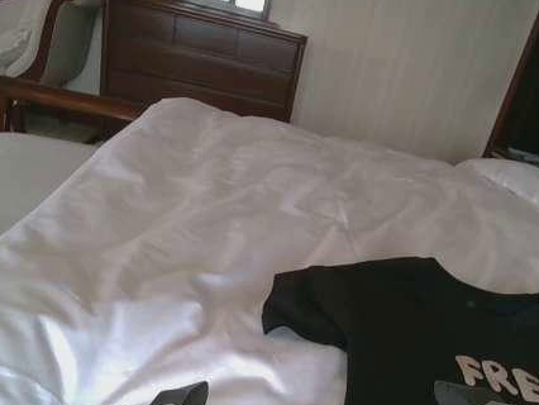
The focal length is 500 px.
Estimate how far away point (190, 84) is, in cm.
296.7
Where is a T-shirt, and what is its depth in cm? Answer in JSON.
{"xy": [413, 327], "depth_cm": 59.5}
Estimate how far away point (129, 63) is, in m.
2.89
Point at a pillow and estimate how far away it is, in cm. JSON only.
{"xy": [5, 49], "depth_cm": 263.8}
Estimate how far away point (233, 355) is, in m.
0.49
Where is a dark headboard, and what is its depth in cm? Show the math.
Position in the image: (168, 48)
Opposite edges: (103, 43), (299, 72)
Span in pixels = √((299 − 103)² + (72 − 43)²) = 198 px
True span ≈ 114.3 cm
Distance = focal length × true span / span in pixels = 500 × 114.3 / 198 = 288.6 cm
